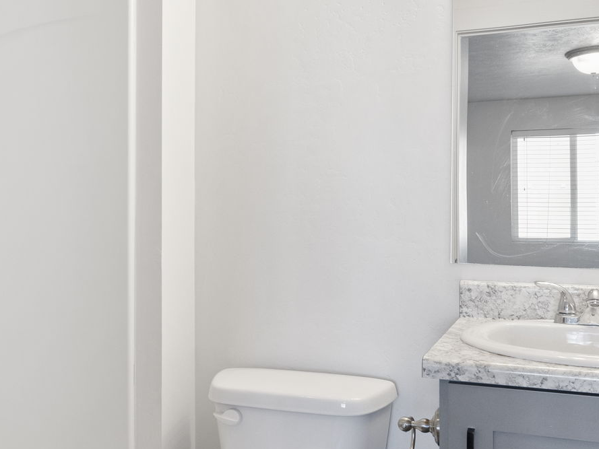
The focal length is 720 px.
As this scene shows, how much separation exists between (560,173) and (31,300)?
4.95 feet

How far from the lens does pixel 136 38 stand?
1.97 meters

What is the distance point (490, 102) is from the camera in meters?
1.86

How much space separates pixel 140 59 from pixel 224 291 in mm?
694

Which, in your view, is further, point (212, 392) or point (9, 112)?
point (9, 112)

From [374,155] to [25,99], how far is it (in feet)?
3.45

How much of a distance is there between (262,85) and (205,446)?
3.49 feet

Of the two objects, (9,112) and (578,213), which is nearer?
(578,213)

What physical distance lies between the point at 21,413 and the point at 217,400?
0.71 metres

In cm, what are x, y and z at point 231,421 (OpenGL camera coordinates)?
(-17, -50, -178)

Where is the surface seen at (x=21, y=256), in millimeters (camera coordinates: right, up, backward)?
(-840, -96, -2105)

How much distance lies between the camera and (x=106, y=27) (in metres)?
2.00

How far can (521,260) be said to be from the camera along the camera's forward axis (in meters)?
1.85

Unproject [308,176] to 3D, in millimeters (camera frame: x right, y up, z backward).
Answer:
(22, 132, -1998)

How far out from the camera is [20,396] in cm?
210

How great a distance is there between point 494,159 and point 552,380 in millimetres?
738

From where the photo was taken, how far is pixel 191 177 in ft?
6.89

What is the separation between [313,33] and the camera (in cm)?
200

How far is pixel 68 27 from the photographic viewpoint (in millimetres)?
2057

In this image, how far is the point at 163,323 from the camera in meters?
1.93
